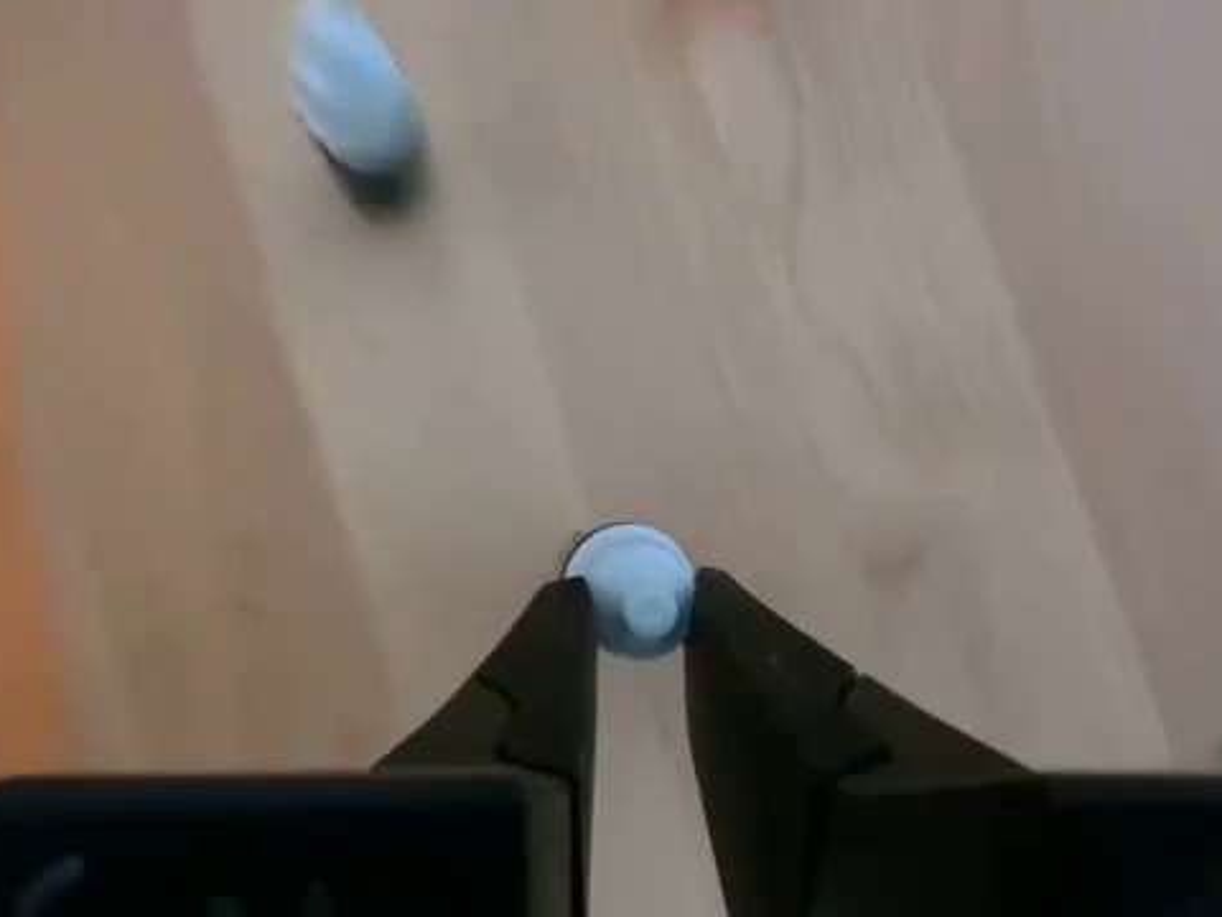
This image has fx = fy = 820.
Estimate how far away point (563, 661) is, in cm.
7.7
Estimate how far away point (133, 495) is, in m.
0.157
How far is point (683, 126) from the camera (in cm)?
16.5
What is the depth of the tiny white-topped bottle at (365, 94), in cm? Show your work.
Real size: about 1.7 cm
Edge pixels: (305, 127), (401, 75)
Apparent size = sqrt((401 - 305)^2 + (127 - 75)^2) = 109 px
Depth = focal length * real size / apparent size = 820 * 1.7 / 109 = 12.8 cm
